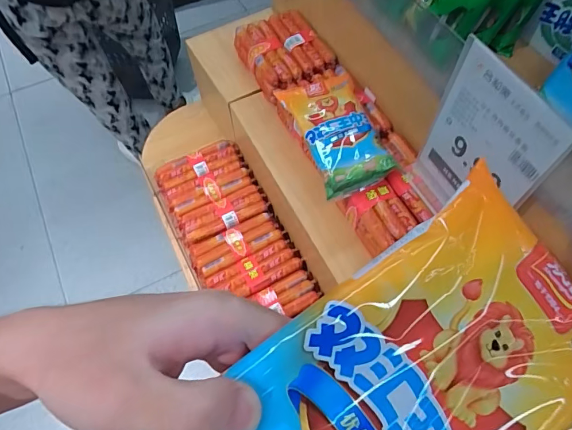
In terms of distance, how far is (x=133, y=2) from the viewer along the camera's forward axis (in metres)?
1.288

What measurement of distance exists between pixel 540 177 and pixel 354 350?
341 mm

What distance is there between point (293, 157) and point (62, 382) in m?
0.597

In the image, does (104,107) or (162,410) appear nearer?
(162,410)

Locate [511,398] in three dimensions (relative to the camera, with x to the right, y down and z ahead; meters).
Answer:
(0.091, 0.074, 0.168)

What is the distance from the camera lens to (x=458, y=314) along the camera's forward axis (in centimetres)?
16.9

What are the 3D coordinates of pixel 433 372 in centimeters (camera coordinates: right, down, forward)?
(5.8, 6.1, 16.3)

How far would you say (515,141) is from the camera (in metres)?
0.421

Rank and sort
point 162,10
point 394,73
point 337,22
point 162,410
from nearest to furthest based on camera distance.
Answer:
point 162,410, point 337,22, point 394,73, point 162,10

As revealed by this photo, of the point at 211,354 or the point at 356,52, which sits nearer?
the point at 211,354

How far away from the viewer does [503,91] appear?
0.408 m

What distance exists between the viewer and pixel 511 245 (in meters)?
0.179

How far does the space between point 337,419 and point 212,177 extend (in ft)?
2.328

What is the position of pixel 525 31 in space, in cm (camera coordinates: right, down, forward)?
(30.8, -23.6, 53.7)

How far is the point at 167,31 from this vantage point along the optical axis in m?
2.010

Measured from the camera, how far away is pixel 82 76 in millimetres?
1325

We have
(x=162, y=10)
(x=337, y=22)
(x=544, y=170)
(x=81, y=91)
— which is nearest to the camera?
(x=544, y=170)

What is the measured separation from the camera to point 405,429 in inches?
6.28

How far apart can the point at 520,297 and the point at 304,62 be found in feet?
2.132

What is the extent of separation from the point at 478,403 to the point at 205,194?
69.7cm

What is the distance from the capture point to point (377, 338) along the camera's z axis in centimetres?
16.8

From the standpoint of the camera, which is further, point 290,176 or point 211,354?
point 290,176

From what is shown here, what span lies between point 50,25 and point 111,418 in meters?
1.261
